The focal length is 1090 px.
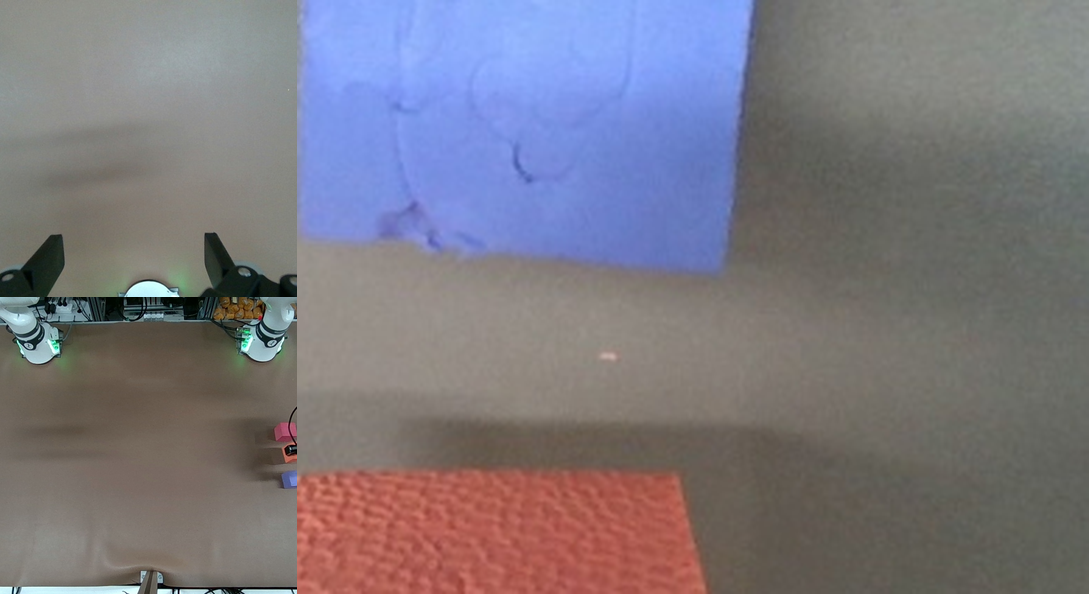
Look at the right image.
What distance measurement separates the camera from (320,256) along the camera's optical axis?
0.207 metres

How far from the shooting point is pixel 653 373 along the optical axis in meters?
0.219

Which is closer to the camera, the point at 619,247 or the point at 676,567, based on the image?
the point at 676,567

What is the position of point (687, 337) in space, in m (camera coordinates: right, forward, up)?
(-0.002, 0.218, -0.008)

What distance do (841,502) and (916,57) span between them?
89 millimetres

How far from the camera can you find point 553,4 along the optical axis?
0.148 m

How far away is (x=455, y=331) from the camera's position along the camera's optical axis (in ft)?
0.698

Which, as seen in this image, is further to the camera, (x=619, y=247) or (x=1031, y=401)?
(x=1031, y=401)

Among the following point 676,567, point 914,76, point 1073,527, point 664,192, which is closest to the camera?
point 676,567

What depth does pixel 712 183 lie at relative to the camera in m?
0.155

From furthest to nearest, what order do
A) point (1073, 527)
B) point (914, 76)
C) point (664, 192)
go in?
1. point (1073, 527)
2. point (914, 76)
3. point (664, 192)

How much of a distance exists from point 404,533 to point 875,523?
120mm

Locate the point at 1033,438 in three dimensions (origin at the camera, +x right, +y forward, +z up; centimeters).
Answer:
(6.8, 23.0, -2.9)

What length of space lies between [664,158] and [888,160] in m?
0.074

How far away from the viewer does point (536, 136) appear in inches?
5.94

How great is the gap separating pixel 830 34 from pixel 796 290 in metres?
0.048

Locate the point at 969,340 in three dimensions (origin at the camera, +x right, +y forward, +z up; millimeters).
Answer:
(54, 224, -9)

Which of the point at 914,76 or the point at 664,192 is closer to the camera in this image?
the point at 664,192

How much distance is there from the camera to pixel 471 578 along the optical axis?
12.7 centimetres

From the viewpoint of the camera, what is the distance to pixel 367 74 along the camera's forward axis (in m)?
0.145

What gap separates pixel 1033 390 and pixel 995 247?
31 mm

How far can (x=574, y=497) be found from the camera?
0.153 m

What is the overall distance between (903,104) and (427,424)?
0.366 ft
